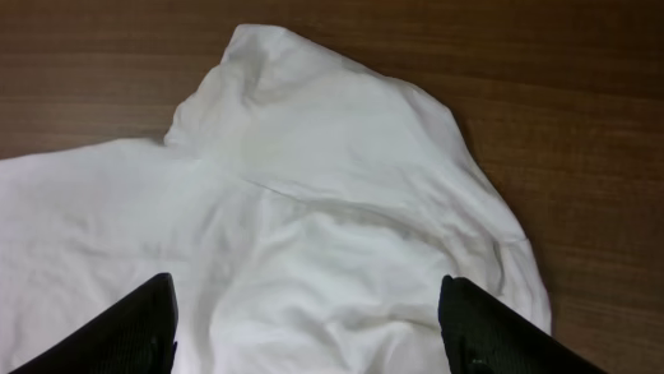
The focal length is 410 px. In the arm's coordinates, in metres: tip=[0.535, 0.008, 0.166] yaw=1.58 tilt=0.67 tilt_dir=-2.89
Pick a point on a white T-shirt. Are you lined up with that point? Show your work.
White T-shirt: pixel (311, 201)
Where the gripper would land if lowered vertically: (368, 257)
Error right in the image ≈ -0.038 m
Error up in the image ≈ 0.035 m
Image right, in the arm's axes = (cos(yaw), sin(yaw)) = (cos(1.58), sin(1.58)) = (-0.009, 1.000)
Image up, in the arm's axes = (-sin(yaw), cos(yaw)) = (-1.000, -0.009)
Move = error right × image right + error up × image up = -0.038 × (-0.009, 1.000) + 0.035 × (-1.000, -0.009) = (-0.035, -0.038) m
Goal = tip + move = (0.535, 0.008) + (-0.035, -0.038) = (0.500, -0.030) m
Distance to move = √((-0.035)² + (-0.038)²) = 0.052 m
Lined up (within 0.02 m)? 0.052 ≥ 0.02, so no
